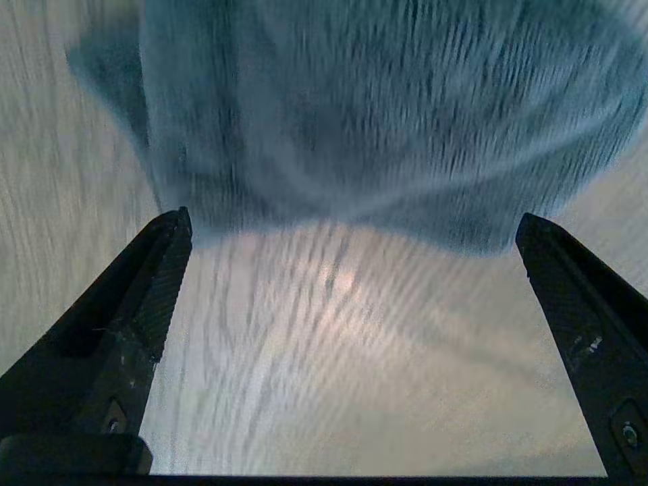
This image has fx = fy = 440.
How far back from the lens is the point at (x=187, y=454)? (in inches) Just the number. 13.7
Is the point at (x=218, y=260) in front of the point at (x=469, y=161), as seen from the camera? nope
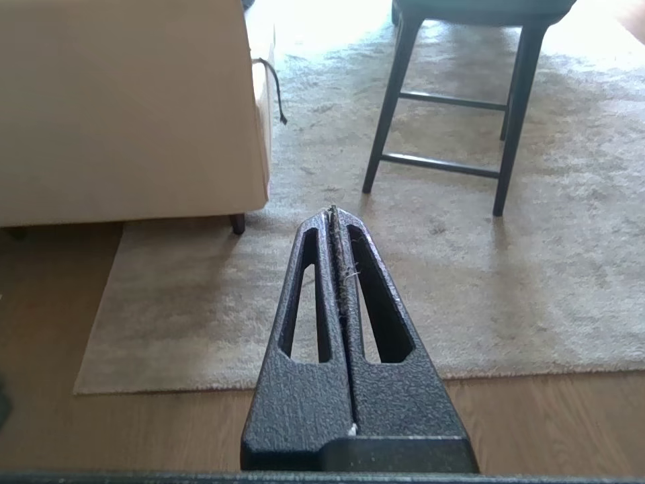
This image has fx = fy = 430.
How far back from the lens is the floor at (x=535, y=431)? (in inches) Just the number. 34.5
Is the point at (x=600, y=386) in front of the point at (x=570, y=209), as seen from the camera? yep
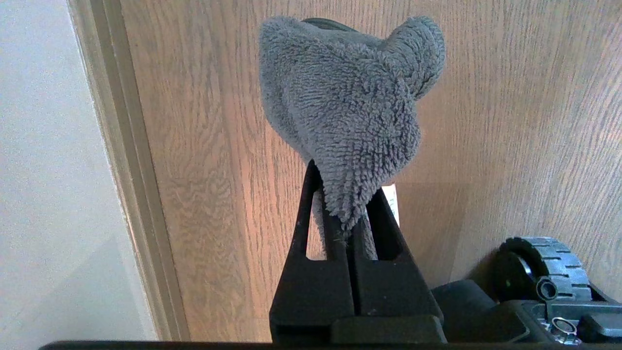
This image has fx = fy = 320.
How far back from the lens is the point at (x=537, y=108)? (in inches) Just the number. 17.7
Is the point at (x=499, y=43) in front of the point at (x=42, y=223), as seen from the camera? nope
